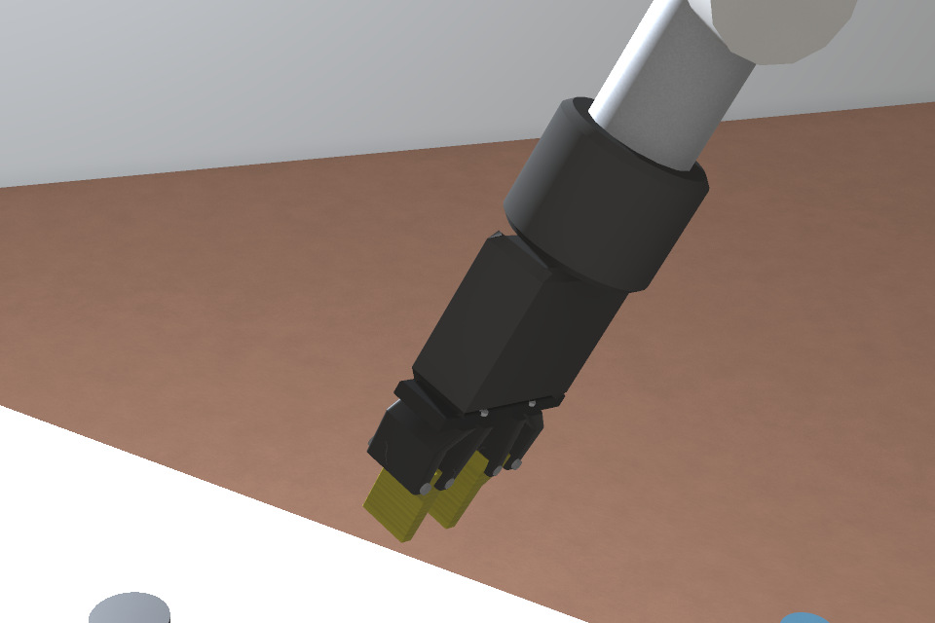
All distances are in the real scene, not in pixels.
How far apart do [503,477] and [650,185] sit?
2.30 m

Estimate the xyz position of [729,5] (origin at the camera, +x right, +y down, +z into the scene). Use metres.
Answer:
(0.082, -0.096, 0.513)

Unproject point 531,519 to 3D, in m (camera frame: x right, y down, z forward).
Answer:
(0.105, 0.343, 2.711)

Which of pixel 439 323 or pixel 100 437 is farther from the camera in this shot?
pixel 100 437

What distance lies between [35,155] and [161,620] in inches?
129.75

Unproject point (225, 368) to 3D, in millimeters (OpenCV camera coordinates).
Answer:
(-456, 107, 3096)

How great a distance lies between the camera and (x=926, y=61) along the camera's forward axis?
4414 millimetres

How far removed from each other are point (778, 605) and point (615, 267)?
2.08m

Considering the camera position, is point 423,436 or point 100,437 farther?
point 100,437

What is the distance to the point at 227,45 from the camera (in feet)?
12.38

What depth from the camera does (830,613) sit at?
252.5 cm

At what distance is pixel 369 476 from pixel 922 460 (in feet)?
3.22

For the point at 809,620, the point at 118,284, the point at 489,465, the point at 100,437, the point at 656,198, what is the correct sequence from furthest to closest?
the point at 118,284
the point at 100,437
the point at 809,620
the point at 489,465
the point at 656,198

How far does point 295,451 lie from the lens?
2.86 m

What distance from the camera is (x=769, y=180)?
397.1cm

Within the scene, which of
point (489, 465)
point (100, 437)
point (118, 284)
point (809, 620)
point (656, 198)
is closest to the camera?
point (656, 198)

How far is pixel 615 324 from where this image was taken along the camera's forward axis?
130.17 inches

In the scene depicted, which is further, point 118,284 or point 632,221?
point 118,284

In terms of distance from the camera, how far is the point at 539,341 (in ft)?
1.89

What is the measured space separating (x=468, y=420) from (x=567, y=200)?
8.7 cm

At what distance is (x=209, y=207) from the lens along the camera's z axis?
12.175 feet

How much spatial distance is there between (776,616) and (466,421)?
2041 millimetres

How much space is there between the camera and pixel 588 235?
0.55 metres
